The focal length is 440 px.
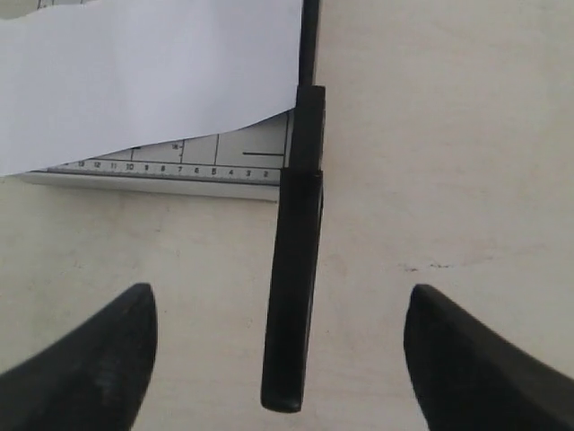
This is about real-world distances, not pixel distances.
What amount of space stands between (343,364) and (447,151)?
0.461 feet

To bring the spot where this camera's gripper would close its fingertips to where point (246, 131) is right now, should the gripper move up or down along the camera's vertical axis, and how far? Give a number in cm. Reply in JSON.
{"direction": "up", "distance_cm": 6.8}

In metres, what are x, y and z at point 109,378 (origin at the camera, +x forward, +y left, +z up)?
(0.089, 0.034, -0.037)

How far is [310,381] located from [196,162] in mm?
140

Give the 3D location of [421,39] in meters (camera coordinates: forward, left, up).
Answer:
(0.290, -0.091, 0.099)

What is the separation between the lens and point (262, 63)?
9.97 inches

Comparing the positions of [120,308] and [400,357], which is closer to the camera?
[120,308]

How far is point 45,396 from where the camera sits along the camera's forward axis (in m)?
0.067

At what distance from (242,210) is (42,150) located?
124mm

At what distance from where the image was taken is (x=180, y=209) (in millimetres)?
286

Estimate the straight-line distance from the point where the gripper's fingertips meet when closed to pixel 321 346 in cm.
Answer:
14.9

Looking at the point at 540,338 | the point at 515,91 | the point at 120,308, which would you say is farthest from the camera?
the point at 515,91

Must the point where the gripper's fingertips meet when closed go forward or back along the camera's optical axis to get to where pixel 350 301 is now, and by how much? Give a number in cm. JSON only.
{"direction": "forward", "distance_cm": 14.0}

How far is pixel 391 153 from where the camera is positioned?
0.906 ft

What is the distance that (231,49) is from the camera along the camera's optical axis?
264mm

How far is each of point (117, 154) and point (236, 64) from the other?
87 mm

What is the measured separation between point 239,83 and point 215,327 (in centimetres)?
14.5

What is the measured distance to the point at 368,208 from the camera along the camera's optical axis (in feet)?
0.887

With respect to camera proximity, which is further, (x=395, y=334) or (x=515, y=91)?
(x=515, y=91)

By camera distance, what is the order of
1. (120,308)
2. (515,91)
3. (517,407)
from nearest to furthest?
(517,407), (120,308), (515,91)

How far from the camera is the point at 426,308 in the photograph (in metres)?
0.105

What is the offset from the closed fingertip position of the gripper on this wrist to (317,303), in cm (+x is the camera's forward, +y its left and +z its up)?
(14.2, -2.1, -3.2)

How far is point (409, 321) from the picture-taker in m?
0.118

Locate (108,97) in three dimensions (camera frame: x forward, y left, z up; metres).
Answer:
(0.267, 0.104, 0.056)

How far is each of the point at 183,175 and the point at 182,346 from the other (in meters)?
0.103

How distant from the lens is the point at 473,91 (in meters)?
0.278

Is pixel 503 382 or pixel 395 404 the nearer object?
pixel 503 382
